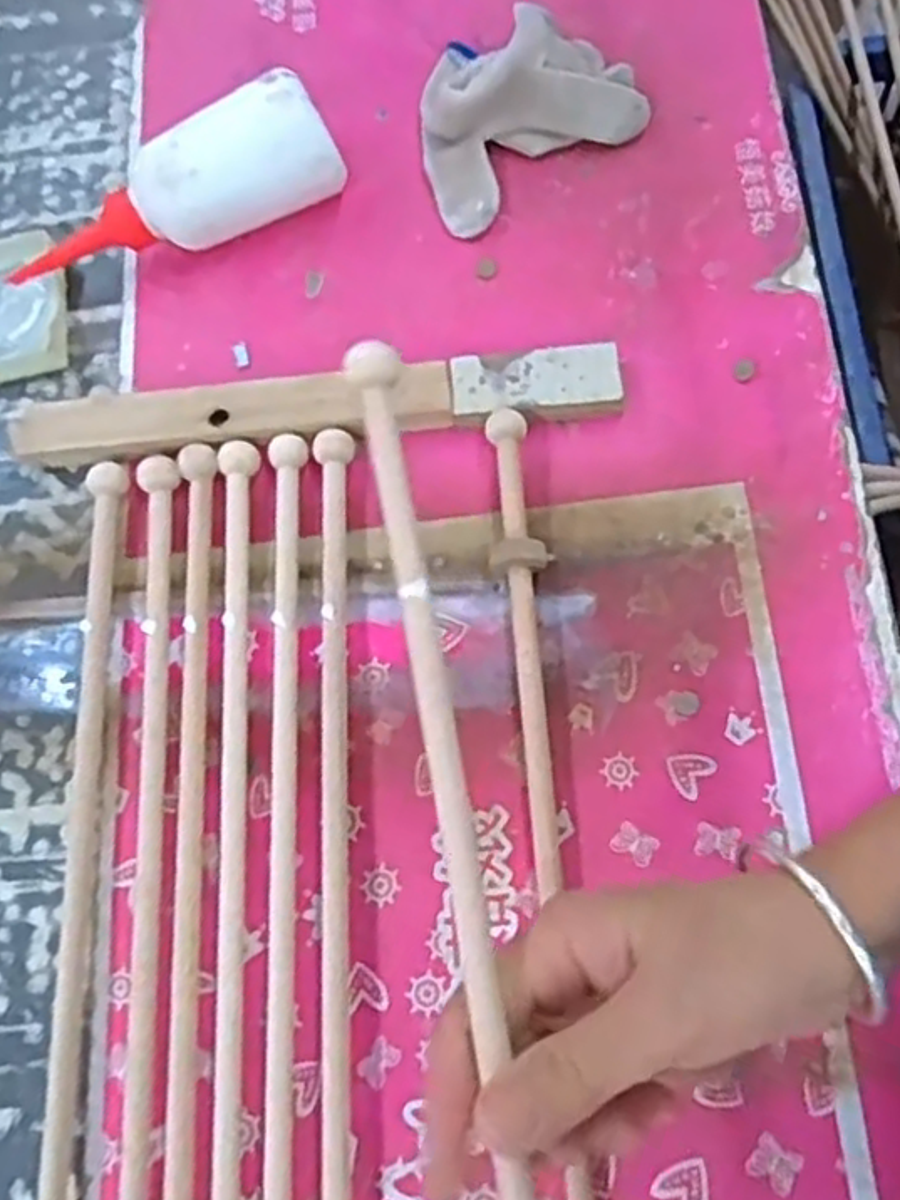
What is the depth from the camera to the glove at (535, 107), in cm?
52.7
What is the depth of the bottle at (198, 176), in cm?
51.0
